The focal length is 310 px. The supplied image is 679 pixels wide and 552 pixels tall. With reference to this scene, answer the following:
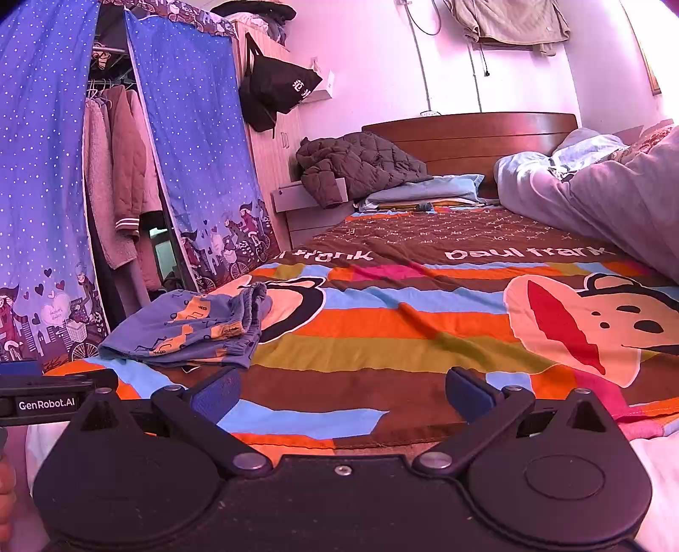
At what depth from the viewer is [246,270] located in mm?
1255

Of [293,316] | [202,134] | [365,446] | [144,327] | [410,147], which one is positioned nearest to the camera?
[365,446]

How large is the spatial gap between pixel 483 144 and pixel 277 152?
1261 millimetres

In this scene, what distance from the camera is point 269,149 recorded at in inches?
65.10

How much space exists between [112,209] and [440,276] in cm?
92.6

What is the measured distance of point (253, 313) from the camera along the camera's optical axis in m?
0.374

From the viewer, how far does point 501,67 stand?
1.517 m

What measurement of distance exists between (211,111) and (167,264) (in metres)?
0.783

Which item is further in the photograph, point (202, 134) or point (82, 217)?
point (202, 134)

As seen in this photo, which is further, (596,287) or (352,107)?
(352,107)

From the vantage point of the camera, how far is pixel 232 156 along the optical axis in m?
1.234

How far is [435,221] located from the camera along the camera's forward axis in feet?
3.777

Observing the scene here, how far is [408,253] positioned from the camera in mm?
745

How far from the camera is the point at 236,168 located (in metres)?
1.250

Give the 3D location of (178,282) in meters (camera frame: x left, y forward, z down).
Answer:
(0.755, 1.303, -0.045)

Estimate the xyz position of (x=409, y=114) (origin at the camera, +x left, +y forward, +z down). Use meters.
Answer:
(-0.432, 1.843, -1.180)

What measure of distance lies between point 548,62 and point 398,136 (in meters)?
1.260

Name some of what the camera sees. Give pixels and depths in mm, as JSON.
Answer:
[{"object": "grey duvet", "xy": [594, 204], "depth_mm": 561}, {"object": "black bag", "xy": [276, 88], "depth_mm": 1314}]
